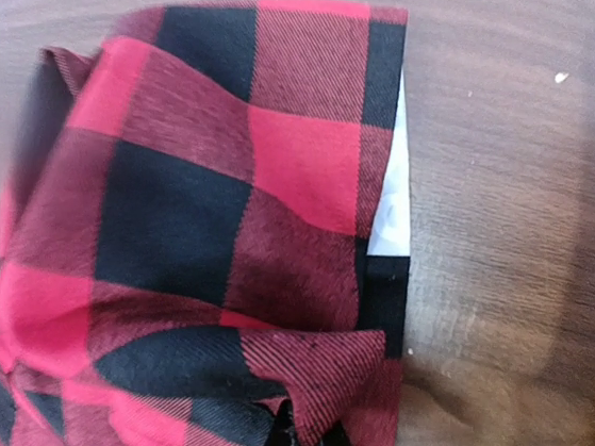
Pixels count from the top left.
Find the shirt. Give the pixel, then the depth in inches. (199, 204), 4.7 in
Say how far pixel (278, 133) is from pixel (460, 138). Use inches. around 2.6 in
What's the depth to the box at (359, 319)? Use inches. I can't find the box in this picture.
